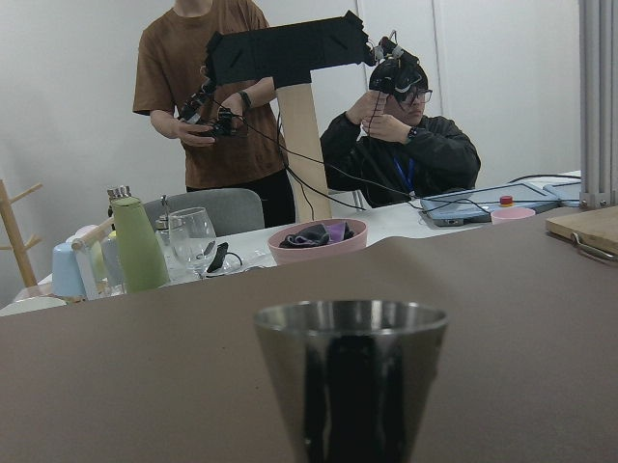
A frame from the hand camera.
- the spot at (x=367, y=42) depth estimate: 1.25 metres.
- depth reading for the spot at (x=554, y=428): 0.29 metres.
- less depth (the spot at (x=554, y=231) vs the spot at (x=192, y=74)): The spot at (x=554, y=231).
